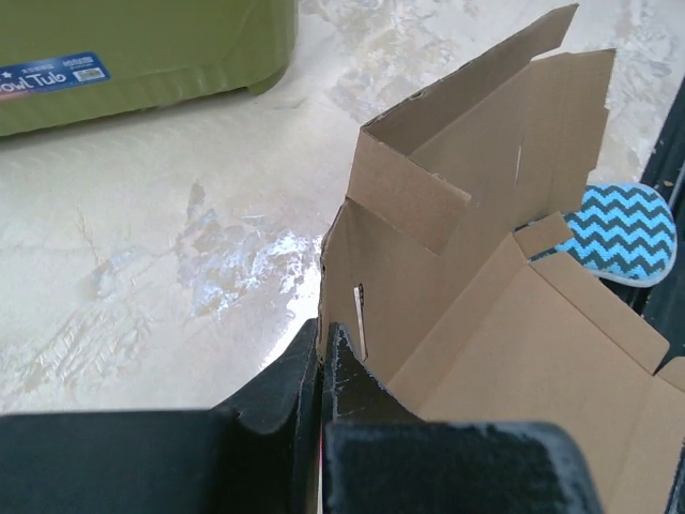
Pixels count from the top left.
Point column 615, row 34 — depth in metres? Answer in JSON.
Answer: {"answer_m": 0.449}
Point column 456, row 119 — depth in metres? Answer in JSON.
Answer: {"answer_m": 0.180}
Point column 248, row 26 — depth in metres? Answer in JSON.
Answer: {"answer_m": 0.307}
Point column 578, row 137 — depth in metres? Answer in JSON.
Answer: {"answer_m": 0.270}
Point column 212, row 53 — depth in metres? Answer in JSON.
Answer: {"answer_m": 0.319}
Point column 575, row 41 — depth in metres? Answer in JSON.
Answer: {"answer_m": 0.443}
